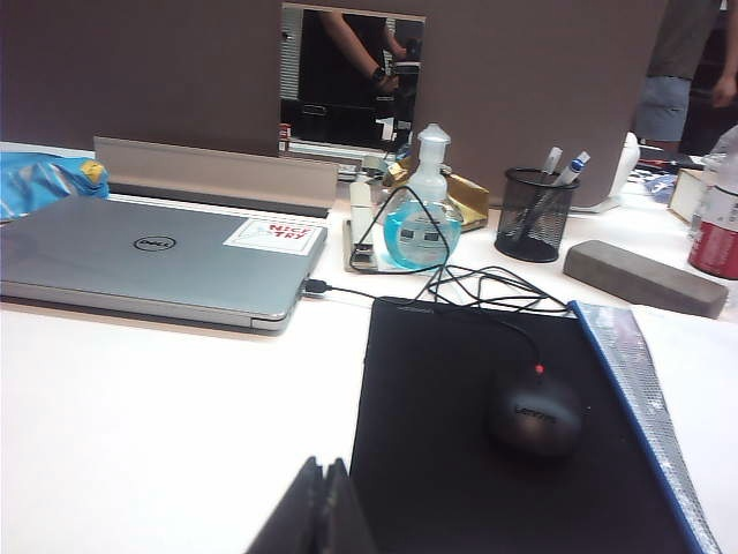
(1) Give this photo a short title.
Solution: Laptop and mouse on a desk
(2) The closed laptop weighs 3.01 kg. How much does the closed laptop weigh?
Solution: 3.01 kg
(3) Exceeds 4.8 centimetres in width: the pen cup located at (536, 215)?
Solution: Yes.
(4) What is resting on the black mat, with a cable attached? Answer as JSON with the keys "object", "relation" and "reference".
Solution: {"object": "computer mouse", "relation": "on", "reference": "black mat"}
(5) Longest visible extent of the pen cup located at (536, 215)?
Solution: About 11.6 centimetres.
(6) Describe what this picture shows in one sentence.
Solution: A white desk holds a closed grey Dell laptop, a black wired mouse on a black mat, a pump bottle of blue liquid and a black mesh holder with pens.
